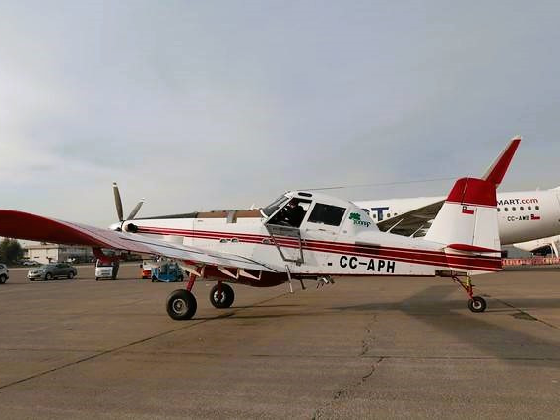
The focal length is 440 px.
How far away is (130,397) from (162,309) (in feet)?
26.9

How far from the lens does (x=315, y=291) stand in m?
18.3

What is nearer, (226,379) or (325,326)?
(226,379)

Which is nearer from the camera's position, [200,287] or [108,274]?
[200,287]

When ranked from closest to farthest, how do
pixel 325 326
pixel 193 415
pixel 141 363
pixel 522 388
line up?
1. pixel 193 415
2. pixel 522 388
3. pixel 141 363
4. pixel 325 326

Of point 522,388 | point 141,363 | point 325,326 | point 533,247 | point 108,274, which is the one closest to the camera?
point 522,388

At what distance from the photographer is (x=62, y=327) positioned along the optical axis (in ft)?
32.1

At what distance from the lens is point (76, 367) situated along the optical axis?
6068 mm

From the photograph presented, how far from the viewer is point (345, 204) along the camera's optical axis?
11.1 m

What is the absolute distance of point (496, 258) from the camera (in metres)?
10.6

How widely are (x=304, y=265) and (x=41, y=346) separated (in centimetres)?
579

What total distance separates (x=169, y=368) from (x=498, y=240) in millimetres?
8391

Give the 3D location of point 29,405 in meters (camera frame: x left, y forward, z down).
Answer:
(2.58, 4.45, 2.01)

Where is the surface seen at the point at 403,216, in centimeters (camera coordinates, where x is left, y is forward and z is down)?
(-659, 2376, 38)

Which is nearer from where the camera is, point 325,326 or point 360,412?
point 360,412

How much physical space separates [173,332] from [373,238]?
5134mm

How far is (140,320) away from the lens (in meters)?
10.6

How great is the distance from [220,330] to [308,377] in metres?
3.94

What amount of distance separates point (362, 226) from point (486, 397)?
259 inches

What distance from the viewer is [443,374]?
5.48 m

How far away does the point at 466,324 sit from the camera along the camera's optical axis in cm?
931

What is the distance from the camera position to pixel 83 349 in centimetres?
727

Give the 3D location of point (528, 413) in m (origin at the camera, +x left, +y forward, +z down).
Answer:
(-2.27, 4.06, 1.86)
